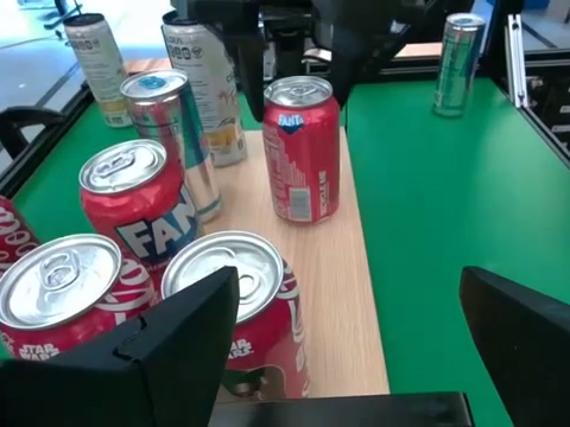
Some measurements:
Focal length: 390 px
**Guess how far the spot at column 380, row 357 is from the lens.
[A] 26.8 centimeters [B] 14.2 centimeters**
A

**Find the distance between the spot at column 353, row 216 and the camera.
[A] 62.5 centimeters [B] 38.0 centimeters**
B

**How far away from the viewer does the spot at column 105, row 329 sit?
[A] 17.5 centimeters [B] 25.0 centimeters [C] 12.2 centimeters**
A

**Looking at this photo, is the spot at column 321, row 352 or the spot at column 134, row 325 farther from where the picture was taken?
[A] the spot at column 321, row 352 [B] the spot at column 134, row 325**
A

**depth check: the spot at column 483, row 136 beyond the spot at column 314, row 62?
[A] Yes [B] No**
B

